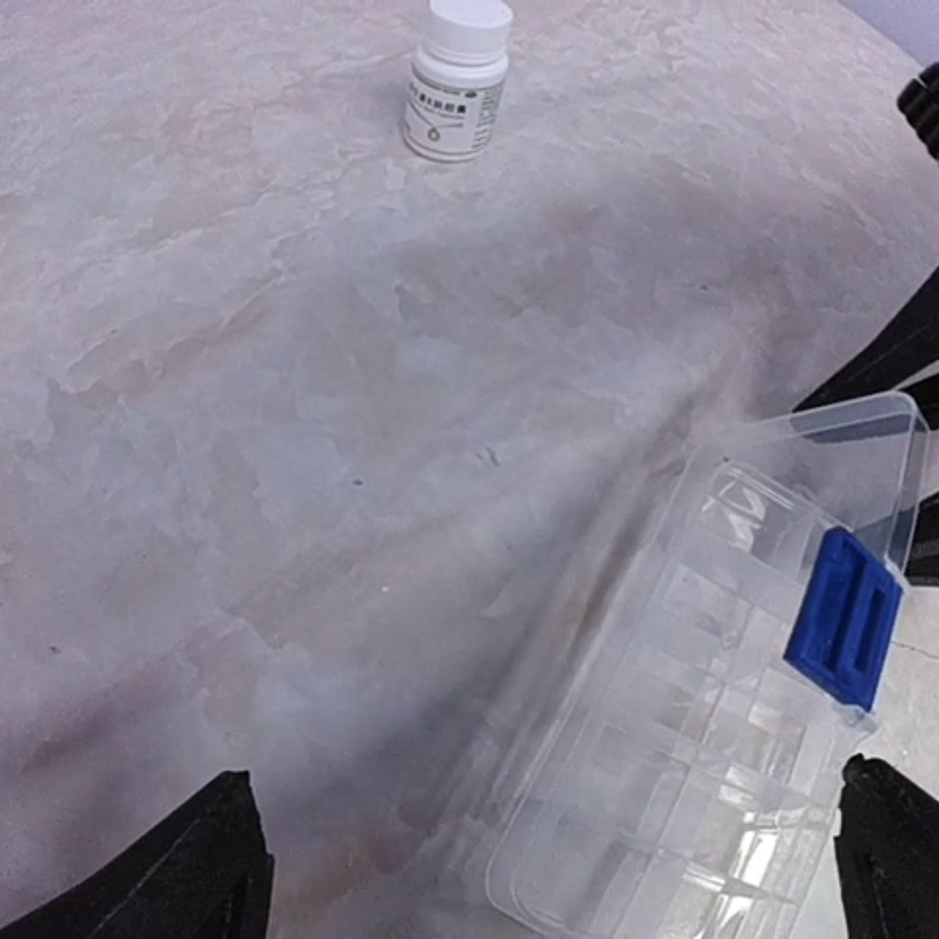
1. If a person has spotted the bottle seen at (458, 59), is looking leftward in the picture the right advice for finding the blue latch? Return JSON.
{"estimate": "no"}
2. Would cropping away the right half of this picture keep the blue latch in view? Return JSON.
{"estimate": "no"}
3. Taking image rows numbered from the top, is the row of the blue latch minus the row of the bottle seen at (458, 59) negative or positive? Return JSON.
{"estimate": "positive"}
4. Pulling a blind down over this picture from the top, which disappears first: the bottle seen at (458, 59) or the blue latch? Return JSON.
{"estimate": "the bottle"}
